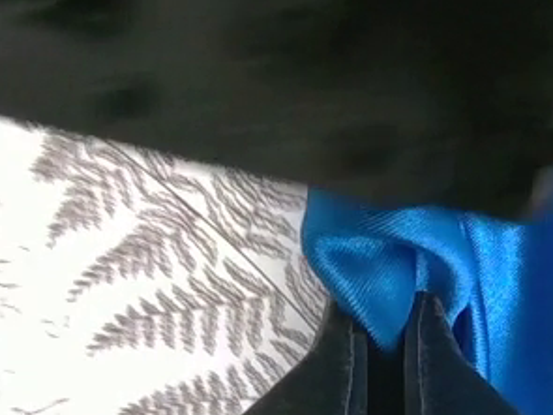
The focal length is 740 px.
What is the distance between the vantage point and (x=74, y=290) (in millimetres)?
172

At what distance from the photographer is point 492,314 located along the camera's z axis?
149mm

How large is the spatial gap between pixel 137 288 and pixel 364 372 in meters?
0.080

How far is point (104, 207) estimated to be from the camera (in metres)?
0.169

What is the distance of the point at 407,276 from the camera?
0.140 m

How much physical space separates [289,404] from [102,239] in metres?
0.090

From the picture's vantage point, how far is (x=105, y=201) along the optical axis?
6.64 inches

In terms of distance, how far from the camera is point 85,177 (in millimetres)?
169

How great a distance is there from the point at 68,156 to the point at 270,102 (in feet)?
0.395

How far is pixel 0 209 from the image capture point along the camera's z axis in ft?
0.569

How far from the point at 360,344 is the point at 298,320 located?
5.1cm

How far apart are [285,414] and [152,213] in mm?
87

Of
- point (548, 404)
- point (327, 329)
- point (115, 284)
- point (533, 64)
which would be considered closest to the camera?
point (533, 64)

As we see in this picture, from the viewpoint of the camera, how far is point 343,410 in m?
0.087

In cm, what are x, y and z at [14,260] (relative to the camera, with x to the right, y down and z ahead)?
(-5.7, 1.2, 17.4)

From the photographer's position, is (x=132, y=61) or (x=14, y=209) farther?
(x=14, y=209)

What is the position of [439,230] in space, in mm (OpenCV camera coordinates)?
(32, 4, 140)

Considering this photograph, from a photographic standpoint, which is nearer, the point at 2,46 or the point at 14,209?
the point at 2,46

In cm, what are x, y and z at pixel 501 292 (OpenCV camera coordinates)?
(4.7, 1.8, 14.9)

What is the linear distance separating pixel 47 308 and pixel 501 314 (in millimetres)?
100

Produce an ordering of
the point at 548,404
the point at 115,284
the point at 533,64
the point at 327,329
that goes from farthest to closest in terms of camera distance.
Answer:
the point at 115,284 > the point at 548,404 > the point at 327,329 > the point at 533,64

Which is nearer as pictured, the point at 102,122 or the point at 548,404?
the point at 102,122

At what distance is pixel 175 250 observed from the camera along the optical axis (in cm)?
16.7
